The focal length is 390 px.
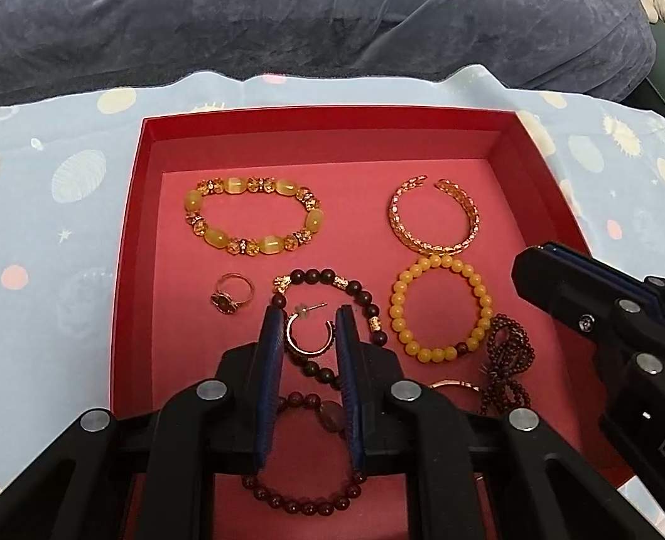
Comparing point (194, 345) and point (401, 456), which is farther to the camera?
point (194, 345)

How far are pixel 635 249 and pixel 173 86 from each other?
0.412m

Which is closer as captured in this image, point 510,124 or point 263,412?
point 263,412

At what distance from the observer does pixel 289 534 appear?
0.152 metres

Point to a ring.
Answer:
(232, 296)

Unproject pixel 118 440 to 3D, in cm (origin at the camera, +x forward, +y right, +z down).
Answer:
(6.7, -4.4, 3.8)

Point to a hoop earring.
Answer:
[307,339]

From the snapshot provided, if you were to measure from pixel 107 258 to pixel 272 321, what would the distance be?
0.468ft

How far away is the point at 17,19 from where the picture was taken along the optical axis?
1.422 ft

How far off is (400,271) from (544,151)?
6.30 inches

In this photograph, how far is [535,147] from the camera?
216 millimetres

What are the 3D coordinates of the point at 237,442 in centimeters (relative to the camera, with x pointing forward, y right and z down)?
(7.1, -1.8, 3.6)

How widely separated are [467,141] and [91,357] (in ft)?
0.893

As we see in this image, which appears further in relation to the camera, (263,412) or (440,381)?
(440,381)

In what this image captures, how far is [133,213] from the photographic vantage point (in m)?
0.167

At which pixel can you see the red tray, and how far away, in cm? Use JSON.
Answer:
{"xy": [546, 179], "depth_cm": 21.1}

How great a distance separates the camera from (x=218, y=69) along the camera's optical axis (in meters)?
0.647

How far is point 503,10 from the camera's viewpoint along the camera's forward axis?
618 mm

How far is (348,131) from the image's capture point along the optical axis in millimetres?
225

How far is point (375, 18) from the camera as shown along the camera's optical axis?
605mm

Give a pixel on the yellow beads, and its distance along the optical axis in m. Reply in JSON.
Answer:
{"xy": [254, 216], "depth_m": 0.223}
